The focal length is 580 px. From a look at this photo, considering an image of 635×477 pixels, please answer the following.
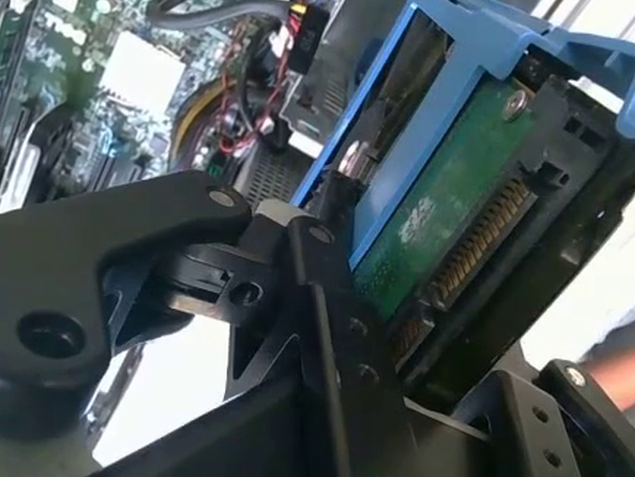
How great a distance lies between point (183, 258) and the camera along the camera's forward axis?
0.104 m

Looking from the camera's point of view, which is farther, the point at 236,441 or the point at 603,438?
the point at 603,438

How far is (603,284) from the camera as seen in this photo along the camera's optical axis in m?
0.480

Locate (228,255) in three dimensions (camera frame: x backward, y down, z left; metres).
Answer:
(-0.105, 0.003, 0.016)

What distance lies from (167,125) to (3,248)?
35.6cm

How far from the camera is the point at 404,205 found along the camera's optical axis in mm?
131

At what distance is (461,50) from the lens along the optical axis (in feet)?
0.440

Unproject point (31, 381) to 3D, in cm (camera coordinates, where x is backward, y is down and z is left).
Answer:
(-6.4, 1.5, 3.1)

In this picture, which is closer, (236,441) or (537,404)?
(236,441)

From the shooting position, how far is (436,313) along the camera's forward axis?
0.356 feet

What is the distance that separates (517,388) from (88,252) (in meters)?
0.074

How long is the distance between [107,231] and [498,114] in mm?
74

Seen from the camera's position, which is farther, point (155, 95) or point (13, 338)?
point (155, 95)

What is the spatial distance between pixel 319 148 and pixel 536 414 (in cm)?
19.7

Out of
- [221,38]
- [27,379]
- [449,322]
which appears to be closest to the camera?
[27,379]

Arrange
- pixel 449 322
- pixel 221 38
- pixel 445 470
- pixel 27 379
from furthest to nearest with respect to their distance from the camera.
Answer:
pixel 221 38 → pixel 449 322 → pixel 445 470 → pixel 27 379

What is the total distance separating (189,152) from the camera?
1.185 feet

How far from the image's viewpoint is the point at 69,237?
0.084 m

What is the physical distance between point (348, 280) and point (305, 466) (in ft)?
0.127

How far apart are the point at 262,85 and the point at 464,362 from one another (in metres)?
0.279

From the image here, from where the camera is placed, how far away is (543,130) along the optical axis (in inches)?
3.71

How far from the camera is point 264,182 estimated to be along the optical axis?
1.130 feet

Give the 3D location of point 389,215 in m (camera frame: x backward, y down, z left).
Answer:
(-0.133, -0.005, -0.017)
